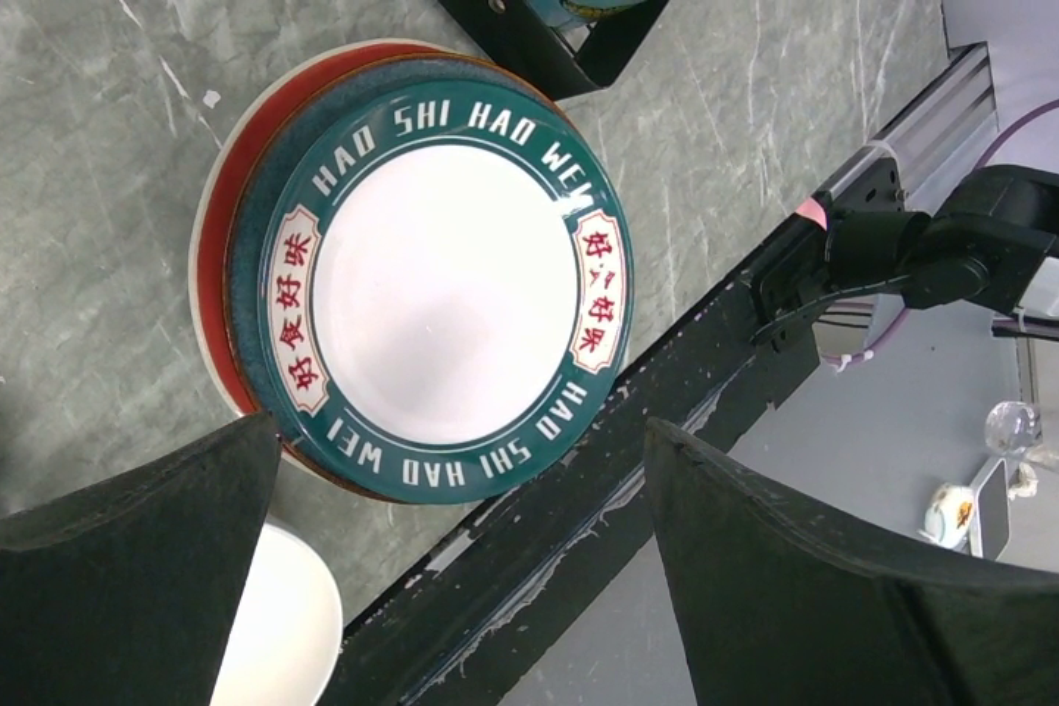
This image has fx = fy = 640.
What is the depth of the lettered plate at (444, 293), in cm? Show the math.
Physical size ≈ 19.6 cm
Edges: (444, 81), (444, 502)
Apparent size = 502 − 81 = 421 px
Depth = focal length × physical size / apparent size = 640 × 19.6 / 421 = 29.8 cm
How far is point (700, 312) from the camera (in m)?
0.45
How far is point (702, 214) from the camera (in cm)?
43.9
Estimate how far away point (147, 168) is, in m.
0.26
